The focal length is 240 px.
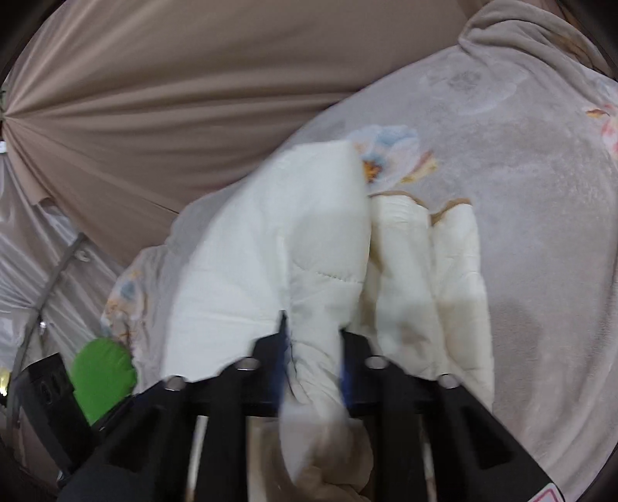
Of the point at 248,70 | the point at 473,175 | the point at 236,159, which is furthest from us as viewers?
the point at 236,159

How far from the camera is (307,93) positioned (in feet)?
1.322

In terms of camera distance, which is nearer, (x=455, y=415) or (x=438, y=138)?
(x=455, y=415)

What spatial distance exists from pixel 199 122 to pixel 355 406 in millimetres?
567

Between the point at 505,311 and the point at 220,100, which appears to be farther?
the point at 220,100

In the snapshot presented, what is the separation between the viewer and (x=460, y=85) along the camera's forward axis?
232 mm

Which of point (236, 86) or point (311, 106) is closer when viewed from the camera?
point (236, 86)

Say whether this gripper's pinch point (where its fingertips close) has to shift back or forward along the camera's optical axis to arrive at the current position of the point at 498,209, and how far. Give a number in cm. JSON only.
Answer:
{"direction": "forward", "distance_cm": 2.6}

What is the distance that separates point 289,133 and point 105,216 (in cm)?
70.0

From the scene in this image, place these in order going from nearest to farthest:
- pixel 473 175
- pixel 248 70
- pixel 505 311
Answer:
1. pixel 505 311
2. pixel 473 175
3. pixel 248 70

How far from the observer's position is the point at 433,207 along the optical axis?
0.671ft

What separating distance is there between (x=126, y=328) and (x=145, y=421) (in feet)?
2.681

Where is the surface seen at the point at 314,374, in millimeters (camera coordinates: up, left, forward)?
(-48, -2, 91)

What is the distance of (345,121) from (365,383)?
1.347 feet

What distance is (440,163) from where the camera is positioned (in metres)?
0.219

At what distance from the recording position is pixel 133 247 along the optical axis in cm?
75.3

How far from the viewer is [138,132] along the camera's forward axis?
0.416 m

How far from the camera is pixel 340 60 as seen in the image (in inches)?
13.19

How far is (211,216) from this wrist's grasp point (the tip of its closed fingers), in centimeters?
54.8

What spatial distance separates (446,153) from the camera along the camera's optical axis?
0.218m

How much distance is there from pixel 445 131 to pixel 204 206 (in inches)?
23.37

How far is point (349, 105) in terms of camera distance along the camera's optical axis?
0.384m

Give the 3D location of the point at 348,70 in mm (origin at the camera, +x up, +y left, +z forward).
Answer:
(368, -78, 355)

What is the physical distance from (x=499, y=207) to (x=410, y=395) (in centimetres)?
18.5

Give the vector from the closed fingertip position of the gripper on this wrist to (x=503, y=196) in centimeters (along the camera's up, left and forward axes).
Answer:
(9.2, -17.2, 2.6)

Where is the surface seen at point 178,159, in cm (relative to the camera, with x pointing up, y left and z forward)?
(25.5, 33.4, 51.2)

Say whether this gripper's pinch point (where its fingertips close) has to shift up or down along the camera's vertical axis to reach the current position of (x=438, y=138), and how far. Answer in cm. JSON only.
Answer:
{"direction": "up", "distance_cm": 18.3}
